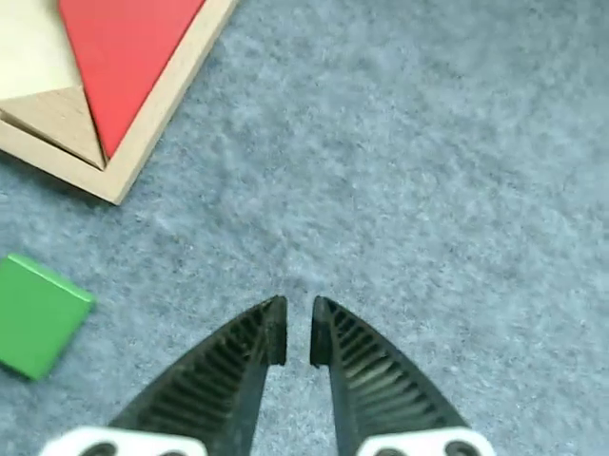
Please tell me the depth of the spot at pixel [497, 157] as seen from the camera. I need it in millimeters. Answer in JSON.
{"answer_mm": 206}
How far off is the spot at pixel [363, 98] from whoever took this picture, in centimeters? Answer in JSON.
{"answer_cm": 19.6}
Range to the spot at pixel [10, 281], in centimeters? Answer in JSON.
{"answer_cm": 15.7}
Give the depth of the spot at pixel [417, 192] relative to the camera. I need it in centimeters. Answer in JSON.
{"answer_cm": 19.7}
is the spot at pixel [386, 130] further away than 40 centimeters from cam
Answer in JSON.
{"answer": false}
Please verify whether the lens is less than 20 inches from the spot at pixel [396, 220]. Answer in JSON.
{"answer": true}
